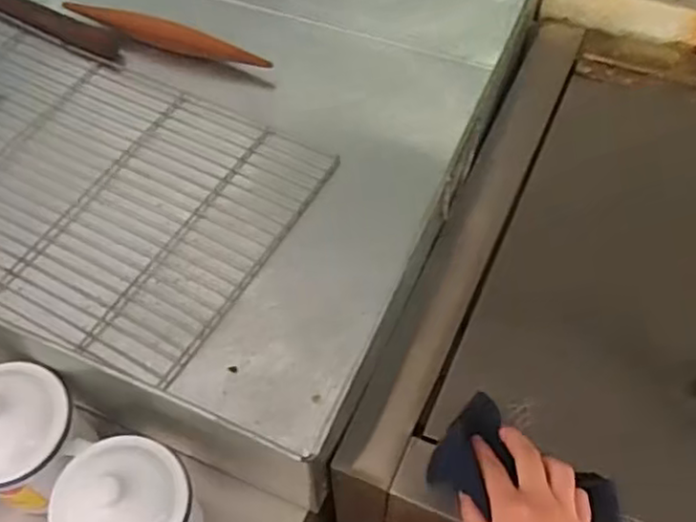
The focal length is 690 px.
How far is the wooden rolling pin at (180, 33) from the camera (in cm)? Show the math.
Opposite edges: (61, 5), (272, 66)
Physical span ≈ 29.8 cm
Apparent span = sqrt((272 - 61)^2 + (66 - 5)^2) = 220 px
Distance from the camera = focal length * physical span / apparent span = 690 * 29.8 / 220 = 93.5 cm
